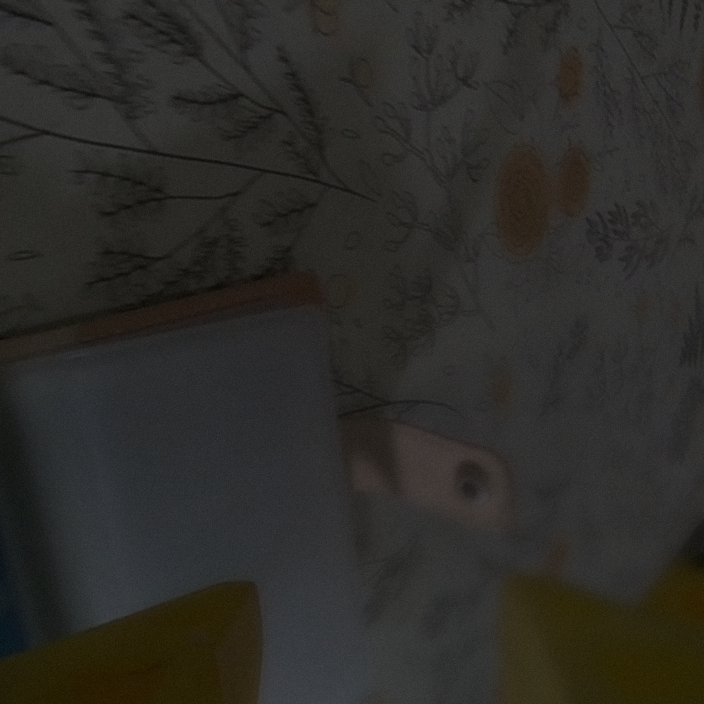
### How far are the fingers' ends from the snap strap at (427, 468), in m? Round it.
Measured at the fingertips, my distance to the snap strap at (427, 468) is 0.08 m.

